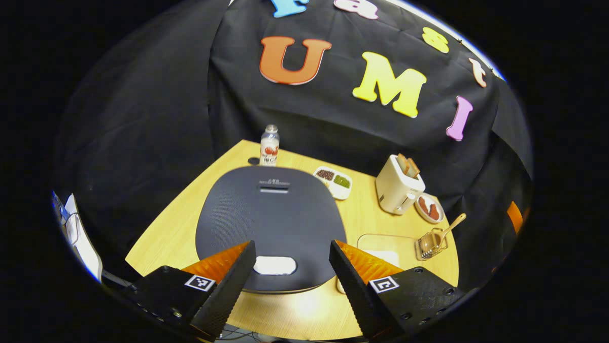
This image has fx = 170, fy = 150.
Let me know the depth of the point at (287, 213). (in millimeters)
About 217 millimeters
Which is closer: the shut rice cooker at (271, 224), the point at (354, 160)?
The shut rice cooker at (271, 224)
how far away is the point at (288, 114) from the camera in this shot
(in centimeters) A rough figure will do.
About 68 centimeters
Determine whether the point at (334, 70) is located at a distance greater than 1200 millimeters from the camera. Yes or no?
No
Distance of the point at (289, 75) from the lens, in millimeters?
About 579 millimeters
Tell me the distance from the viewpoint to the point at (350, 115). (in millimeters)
About 659 millimeters
